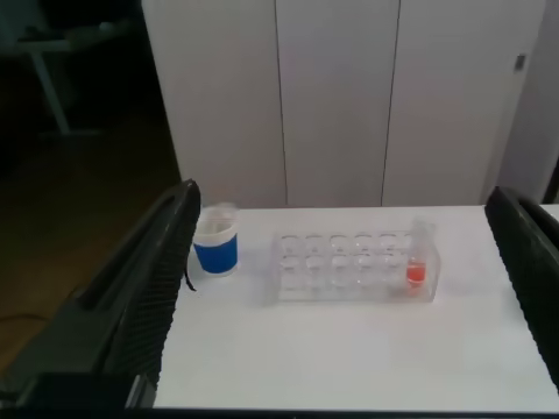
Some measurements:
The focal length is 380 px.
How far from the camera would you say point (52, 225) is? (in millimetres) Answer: About 2183 millimetres from the camera.
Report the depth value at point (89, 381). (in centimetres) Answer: Estimated at 6.6 centimetres.
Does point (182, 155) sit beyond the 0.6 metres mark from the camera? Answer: yep
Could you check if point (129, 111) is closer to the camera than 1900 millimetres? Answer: nope
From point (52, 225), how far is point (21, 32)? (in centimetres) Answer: It comes to 172.1 centimetres.
